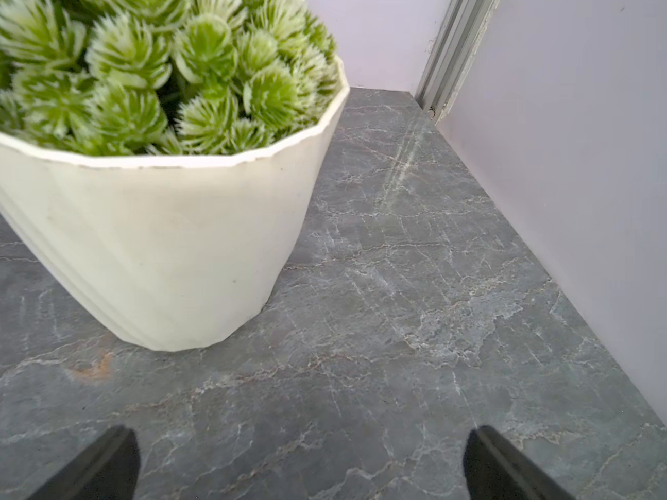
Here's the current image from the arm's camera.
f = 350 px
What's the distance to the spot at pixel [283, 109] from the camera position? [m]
About 0.110 m.
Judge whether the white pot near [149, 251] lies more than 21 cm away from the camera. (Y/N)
N.
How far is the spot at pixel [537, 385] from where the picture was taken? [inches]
About 8.6 in.
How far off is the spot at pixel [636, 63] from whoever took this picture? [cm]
About 30.0 cm.
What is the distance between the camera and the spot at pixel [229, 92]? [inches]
About 4.1 in.
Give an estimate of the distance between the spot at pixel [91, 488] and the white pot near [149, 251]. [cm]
About 5.8 cm.
